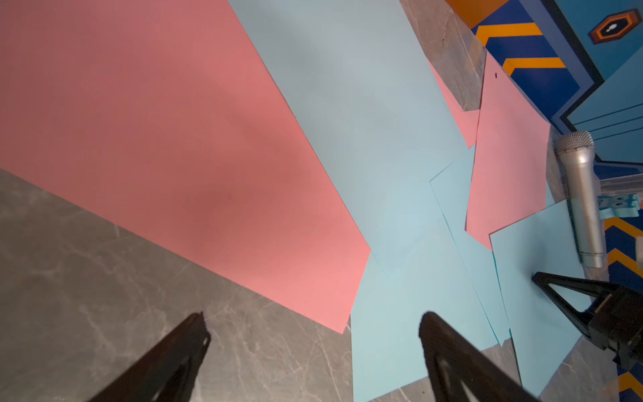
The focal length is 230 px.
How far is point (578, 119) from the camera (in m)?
0.46
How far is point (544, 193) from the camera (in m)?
0.39
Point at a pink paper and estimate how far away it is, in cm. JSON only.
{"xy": [507, 196], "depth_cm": 33.4}
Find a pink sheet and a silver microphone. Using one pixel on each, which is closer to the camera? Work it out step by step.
Pink sheet: pixel (148, 123), depth ≈ 14.1 cm
Silver microphone: pixel (574, 149), depth ≈ 40.9 cm
Comparison: 14.1 < 40.9
Closer: pink sheet
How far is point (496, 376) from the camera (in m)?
0.06
